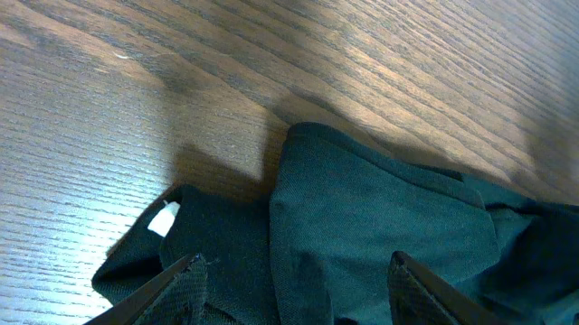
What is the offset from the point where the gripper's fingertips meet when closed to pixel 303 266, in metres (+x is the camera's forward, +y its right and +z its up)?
(0.068, 0.008, -0.024)

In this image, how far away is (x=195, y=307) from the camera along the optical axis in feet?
0.291

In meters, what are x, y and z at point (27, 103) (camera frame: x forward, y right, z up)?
(0.142, -0.129, 0.029)

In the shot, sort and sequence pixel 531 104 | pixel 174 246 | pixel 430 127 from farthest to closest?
pixel 531 104
pixel 430 127
pixel 174 246

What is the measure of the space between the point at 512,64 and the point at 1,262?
0.376 metres

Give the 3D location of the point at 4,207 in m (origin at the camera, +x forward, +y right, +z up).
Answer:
(0.143, -0.142, -0.022)

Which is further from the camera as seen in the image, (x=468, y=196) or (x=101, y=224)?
(x=468, y=196)

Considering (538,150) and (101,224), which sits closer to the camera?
(101,224)

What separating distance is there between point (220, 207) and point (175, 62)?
8.4 centimetres

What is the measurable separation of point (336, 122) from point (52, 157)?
0.532 feet

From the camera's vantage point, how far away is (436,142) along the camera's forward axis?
0.755 ft

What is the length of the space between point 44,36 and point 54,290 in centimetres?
13.0

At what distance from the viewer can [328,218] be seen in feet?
0.553

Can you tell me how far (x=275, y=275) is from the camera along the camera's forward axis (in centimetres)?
15.5

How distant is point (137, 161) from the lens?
0.528ft

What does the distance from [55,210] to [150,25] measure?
109 millimetres

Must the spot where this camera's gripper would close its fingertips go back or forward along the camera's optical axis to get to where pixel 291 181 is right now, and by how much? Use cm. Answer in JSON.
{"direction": "forward", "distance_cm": 6.4}

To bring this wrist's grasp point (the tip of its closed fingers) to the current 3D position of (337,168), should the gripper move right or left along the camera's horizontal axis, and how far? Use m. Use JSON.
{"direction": "right", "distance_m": 0.027}

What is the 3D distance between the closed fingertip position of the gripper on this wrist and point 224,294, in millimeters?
64

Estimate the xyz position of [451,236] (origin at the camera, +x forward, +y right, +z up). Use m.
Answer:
(0.188, 0.103, -0.047)

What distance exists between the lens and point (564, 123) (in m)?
0.281

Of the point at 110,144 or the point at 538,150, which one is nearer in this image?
the point at 110,144

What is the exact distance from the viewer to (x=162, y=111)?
16.3 centimetres

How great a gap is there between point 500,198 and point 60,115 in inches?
12.08

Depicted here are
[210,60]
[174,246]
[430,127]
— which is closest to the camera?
[174,246]

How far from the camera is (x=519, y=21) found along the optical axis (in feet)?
0.814

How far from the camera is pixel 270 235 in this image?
0.159 meters
